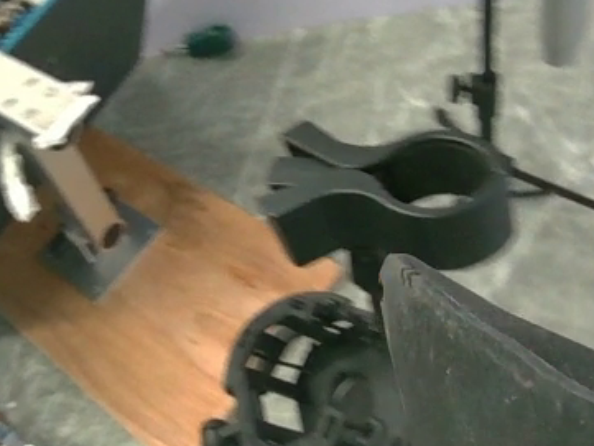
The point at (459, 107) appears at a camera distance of 0.729 metres.
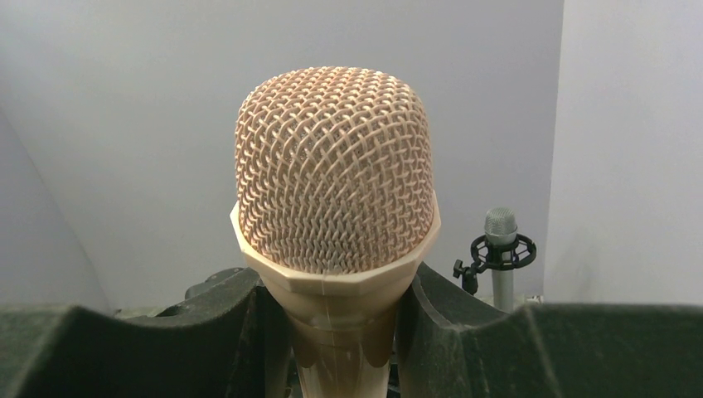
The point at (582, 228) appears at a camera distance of 0.609 metres.
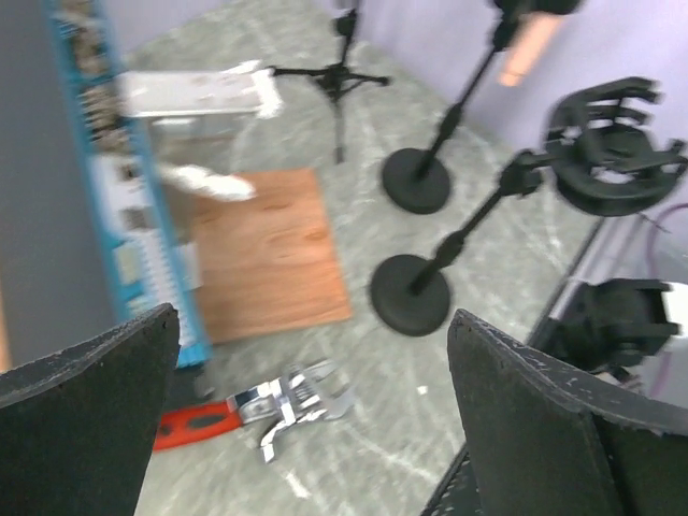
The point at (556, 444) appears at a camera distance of 0.078 metres.
